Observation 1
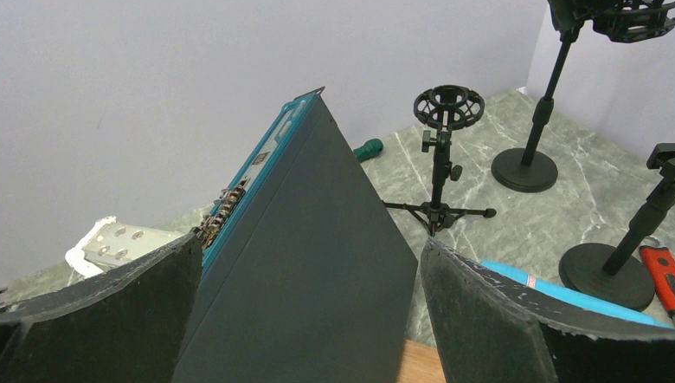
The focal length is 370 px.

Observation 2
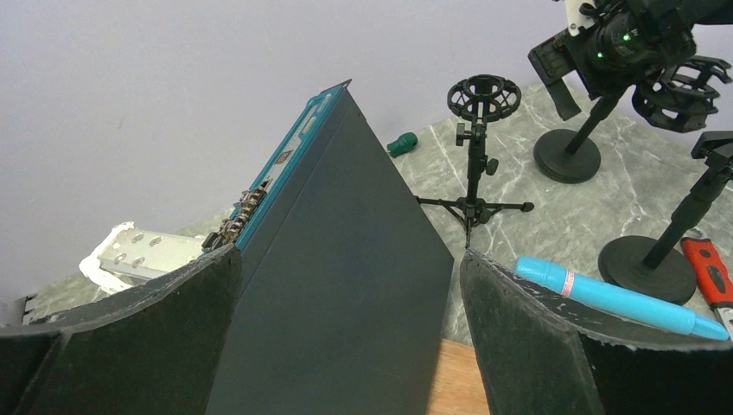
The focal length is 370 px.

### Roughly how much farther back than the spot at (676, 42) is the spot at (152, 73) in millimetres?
189 mm

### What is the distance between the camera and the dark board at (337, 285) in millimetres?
311 mm

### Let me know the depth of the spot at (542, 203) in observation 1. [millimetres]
635 mm

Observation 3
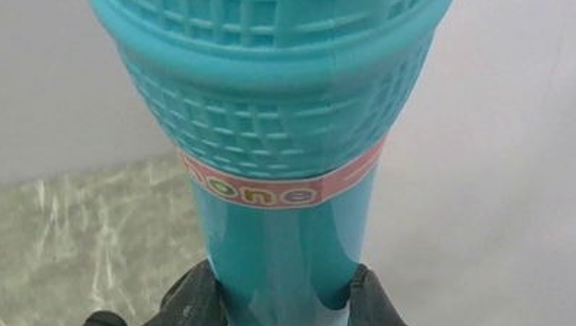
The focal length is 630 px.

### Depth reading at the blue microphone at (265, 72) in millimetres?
72 mm

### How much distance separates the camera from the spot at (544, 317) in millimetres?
349 mm

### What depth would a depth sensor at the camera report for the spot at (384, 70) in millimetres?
76 mm

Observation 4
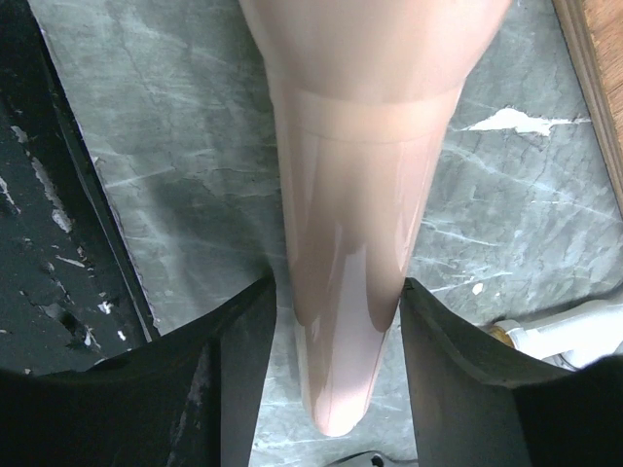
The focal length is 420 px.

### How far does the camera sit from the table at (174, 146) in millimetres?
109 mm

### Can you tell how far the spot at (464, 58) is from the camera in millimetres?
78 mm

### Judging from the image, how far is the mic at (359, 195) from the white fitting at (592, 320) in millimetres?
178 mm

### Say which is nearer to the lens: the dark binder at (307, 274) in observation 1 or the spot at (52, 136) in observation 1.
the dark binder at (307, 274) in observation 1

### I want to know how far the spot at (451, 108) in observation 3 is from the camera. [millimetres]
389 mm

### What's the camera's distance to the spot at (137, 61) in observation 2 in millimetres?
494 mm

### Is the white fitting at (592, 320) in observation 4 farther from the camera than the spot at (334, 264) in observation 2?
no

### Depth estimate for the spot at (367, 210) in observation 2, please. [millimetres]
366 mm

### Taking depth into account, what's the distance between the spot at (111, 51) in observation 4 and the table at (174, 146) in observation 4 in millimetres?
25 mm

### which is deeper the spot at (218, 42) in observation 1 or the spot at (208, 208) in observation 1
the spot at (208, 208) in observation 1

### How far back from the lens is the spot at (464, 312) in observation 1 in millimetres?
106 mm

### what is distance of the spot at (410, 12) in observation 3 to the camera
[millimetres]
73 mm

